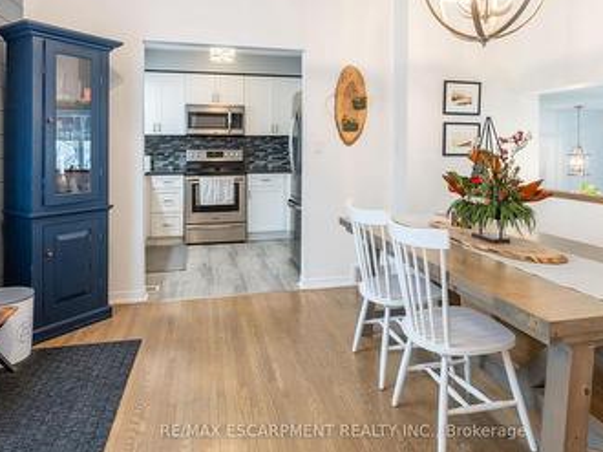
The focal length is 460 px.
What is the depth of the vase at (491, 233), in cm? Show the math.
Endpoints: (471, 233), (507, 233)
Actual span ≈ 19.2 cm
Span in pixels = 507 − 471 = 36 px
Distance = focal length × actual span ÷ span in pixels = 460 × 19.2 ÷ 36 = 245.3 cm
